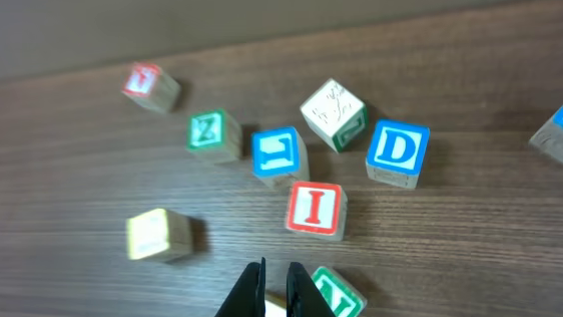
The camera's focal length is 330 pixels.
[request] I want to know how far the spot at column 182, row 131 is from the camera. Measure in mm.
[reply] Depth: 281mm.
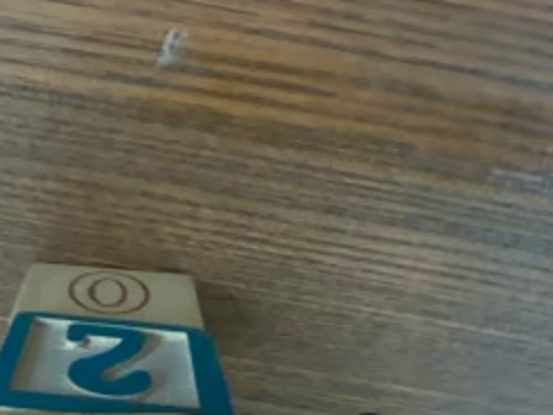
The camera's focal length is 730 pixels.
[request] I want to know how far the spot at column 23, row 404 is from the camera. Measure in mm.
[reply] Depth: 80mm.
